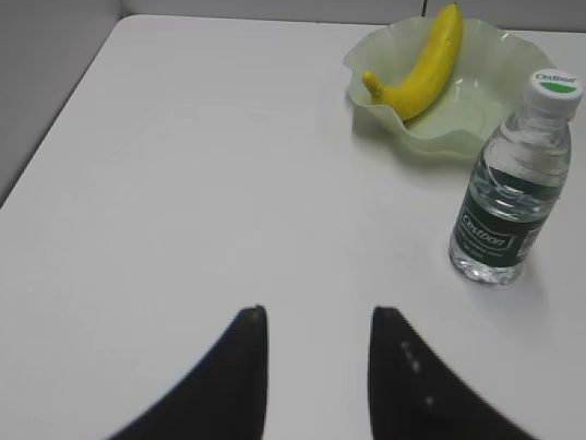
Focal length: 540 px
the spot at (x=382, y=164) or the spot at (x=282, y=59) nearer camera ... The spot at (x=382, y=164).
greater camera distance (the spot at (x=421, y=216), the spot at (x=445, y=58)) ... The spot at (x=445, y=58).
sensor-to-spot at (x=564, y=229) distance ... 45.8 centimetres.
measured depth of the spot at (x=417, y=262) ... 43.7 centimetres.
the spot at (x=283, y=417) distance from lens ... 35.6 centimetres.
